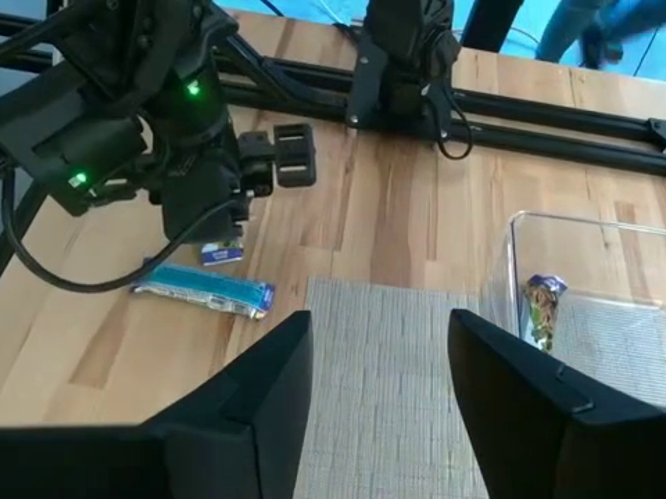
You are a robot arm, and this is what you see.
Q: I need to know which of the point at 504,300 and the point at 71,380 is farther from the camera.
A: point at 504,300
Q: Is the separation between the point at 101,315 and the camera under 700 mm? Write 1 for yes and 0 for no.
A: 1
Q: How much further from the lens than the point at 117,130 is the point at 178,380? Report lengths in mm. Digits only.
A: 132
Q: Is the distance from the camera to the point at 494,229 smaller than the distance from the camera to the point at 342,64? Write 1 for yes and 0 for no.
A: 1
Q: Can you measure the point at 71,380 to the point at 117,130? Report lengths in mm. Digits only.
A: 242
